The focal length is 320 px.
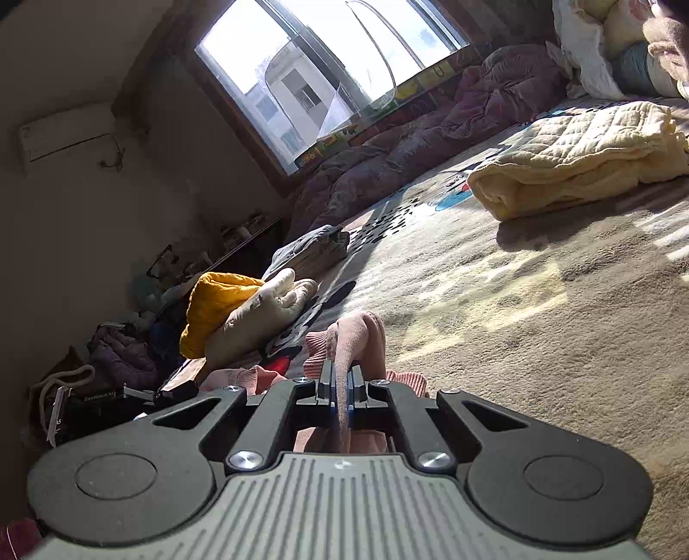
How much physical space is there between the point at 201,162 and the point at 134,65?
1.054 metres

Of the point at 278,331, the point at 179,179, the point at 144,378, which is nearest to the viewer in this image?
the point at 278,331

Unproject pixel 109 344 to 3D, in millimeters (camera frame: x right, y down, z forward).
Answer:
(-964, 222, 1089)

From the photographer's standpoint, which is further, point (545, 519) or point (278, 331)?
point (278, 331)

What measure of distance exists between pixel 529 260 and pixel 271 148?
6.350ft

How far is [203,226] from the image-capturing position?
2.220 m

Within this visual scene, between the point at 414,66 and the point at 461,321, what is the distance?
5.206 feet

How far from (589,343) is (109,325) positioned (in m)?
1.527

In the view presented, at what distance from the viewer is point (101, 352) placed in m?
1.039

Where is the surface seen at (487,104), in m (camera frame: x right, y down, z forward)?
(0.605, -0.758, 1.041)

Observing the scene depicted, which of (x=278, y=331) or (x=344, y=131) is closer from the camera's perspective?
(x=278, y=331)

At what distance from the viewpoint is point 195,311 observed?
1.892ft

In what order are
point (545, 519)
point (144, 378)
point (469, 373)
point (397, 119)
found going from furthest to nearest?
point (397, 119)
point (144, 378)
point (469, 373)
point (545, 519)

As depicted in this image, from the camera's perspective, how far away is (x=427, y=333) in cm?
26.0

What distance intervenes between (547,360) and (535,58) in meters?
1.329

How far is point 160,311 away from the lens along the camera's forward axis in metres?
1.436

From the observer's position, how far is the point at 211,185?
6.885ft

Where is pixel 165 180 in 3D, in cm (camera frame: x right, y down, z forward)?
(-132.6, -85.1, 210.3)

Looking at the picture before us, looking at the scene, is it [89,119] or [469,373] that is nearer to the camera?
[469,373]

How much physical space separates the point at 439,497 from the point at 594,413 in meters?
0.114

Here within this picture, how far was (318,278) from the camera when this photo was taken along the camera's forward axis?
71.1 centimetres

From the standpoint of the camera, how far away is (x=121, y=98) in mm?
1813

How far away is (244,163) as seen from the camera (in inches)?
76.43
